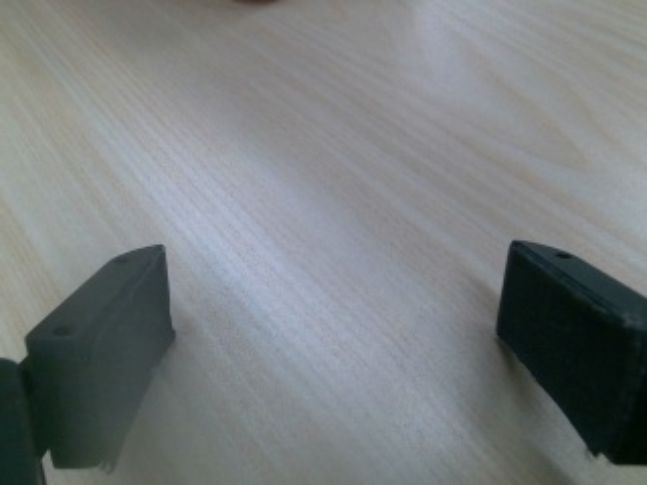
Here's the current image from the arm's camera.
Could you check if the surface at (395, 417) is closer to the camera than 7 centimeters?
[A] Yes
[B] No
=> [B]
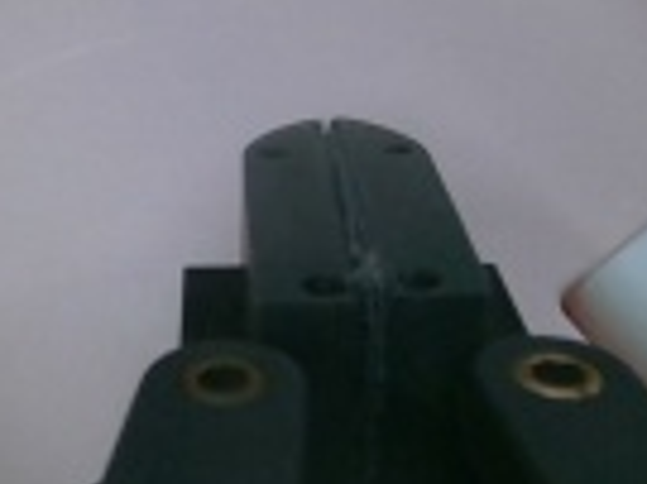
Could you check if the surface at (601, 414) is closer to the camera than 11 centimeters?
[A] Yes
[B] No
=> [A]
